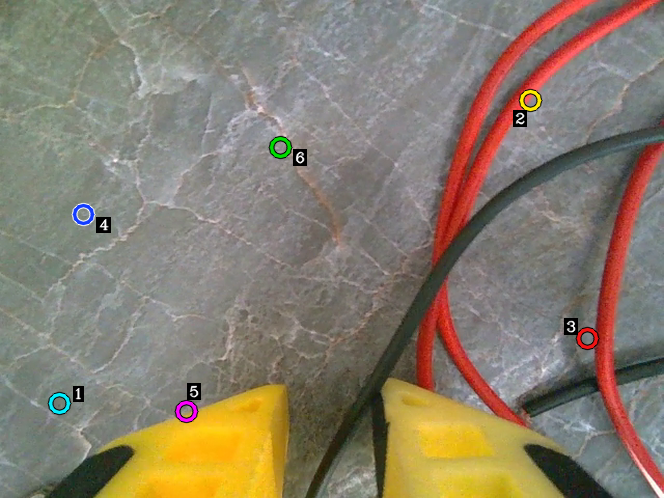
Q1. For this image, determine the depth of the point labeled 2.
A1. The range from the camera to the point labeled 2 is 87 millimeters.

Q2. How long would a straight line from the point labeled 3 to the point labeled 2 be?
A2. distance from the point labeled 3 to the point labeled 2 is roughly 55 millimeters

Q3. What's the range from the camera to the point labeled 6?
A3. The camera is separated from the point labeled 6 by 88 millimeters.

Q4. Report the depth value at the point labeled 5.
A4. The point labeled 5 lies at roughly 95 millimeters from the camera.

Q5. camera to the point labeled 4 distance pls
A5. From the viewpoint of this photo, the point labeled 4 is 90 millimeters away.

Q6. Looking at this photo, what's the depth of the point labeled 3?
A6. The camera sees the point labeled 3 at a depth of 92 millimeters.

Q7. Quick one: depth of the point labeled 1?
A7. The distance between the lens and the point labeled 1 is 95 millimeters.

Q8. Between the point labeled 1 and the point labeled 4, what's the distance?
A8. The Euclidean distance from the point labeled 1 to the point labeled 4 measures 45 millimeters.

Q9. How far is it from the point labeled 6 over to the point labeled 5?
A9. In the real scene, the point labeled 6 and the point labeled 5 are separated by 64 millimeters, point to point.

